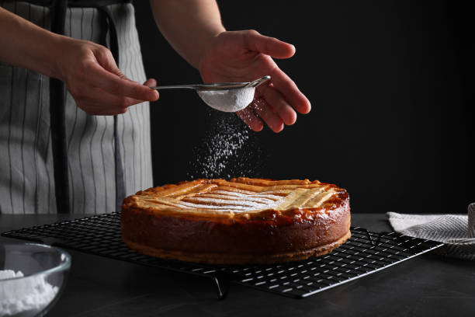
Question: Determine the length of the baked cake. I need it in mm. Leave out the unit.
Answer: 250

